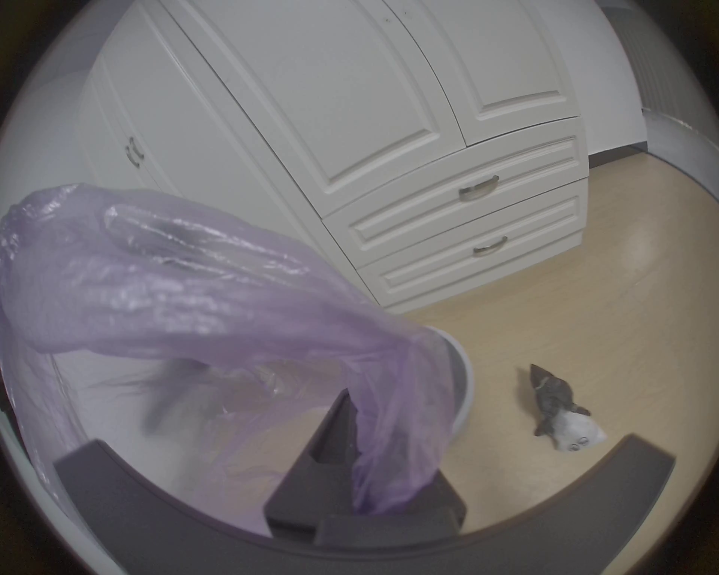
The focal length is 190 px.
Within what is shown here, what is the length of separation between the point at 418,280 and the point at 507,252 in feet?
0.976

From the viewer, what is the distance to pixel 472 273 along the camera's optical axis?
568 mm

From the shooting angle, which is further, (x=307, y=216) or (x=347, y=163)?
(x=307, y=216)

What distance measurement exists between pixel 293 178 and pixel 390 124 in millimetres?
256

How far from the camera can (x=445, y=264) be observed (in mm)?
557

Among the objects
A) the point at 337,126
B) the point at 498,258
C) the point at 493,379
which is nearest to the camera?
the point at 337,126

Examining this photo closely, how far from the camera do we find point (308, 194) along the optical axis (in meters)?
0.450

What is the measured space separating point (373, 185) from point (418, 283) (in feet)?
1.088

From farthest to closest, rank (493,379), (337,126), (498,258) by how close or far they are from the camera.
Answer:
(498,258)
(493,379)
(337,126)

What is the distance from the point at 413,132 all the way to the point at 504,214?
0.322 meters

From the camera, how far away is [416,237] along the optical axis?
50.7cm

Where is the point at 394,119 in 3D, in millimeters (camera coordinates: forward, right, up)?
(329, 75, 357)

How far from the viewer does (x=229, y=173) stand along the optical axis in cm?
40.7

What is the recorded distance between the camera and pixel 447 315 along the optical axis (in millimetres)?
616

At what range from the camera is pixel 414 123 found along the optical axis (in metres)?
0.330

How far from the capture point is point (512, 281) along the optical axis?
551mm

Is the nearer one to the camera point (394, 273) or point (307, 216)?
point (307, 216)

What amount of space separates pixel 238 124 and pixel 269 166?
0.135 metres

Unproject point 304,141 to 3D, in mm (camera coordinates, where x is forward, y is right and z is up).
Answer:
(366, -124, 331)

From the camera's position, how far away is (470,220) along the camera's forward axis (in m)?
0.461

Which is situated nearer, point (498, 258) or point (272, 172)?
point (272, 172)

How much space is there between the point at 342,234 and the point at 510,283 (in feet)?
1.856

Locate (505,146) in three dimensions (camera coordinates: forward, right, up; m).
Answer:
(0.324, 0.342, 0.330)
